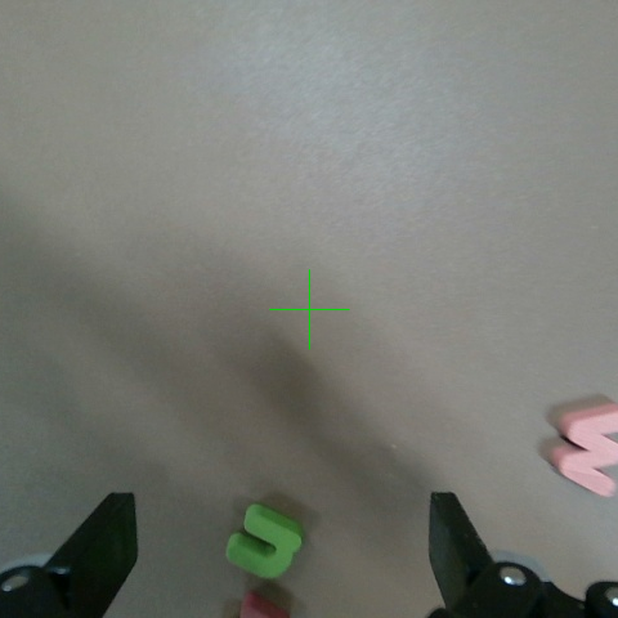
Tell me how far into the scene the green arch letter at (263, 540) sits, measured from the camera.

7.9 inches.

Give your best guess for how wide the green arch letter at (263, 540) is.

0.9 inches.

